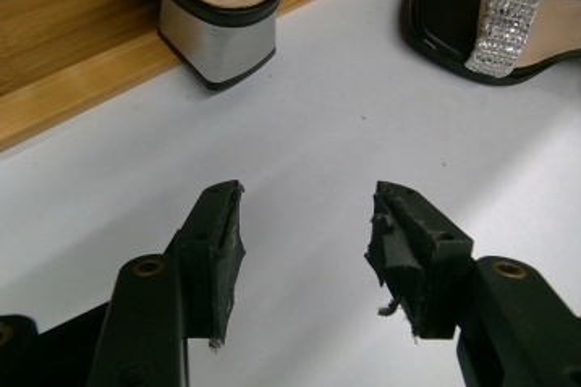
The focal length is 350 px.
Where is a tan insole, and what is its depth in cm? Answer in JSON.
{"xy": [576, 25], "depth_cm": 25.8}
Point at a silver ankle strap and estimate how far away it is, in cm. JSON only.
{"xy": [494, 54], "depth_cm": 22.9}
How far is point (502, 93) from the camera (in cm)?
26.0
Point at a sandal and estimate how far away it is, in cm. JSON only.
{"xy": [513, 23], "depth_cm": 22.4}
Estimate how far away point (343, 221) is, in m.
0.200
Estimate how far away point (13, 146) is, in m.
0.172
